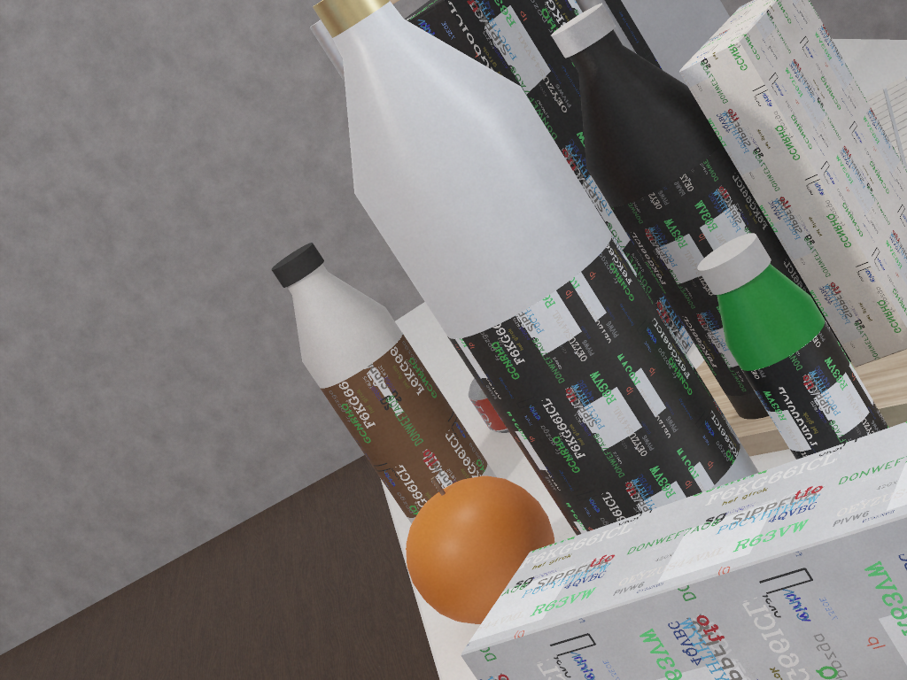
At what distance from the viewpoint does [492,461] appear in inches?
45.69

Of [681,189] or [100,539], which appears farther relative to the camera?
[100,539]

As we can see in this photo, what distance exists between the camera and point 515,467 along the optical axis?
1.120m

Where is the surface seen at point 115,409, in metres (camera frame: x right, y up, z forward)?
(-0.893, -0.184, 4.681)

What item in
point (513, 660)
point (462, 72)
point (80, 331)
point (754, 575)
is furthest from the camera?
point (80, 331)

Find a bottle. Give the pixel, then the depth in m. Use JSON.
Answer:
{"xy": [377, 384], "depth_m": 1.065}

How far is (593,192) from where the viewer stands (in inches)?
43.53

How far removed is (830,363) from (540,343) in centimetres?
13.1

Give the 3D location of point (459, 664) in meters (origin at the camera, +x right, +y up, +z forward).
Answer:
(0.003, -0.163, 0.888)

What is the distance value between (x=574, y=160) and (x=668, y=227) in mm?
229

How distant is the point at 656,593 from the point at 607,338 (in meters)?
0.150

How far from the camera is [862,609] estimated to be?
2.031 ft

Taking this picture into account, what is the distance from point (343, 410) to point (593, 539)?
366mm

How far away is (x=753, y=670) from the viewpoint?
0.652m

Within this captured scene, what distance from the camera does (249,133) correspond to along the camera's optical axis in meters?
4.382

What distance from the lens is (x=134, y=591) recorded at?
475.1cm

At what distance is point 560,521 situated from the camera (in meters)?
0.987

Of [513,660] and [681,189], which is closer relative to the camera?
[513,660]
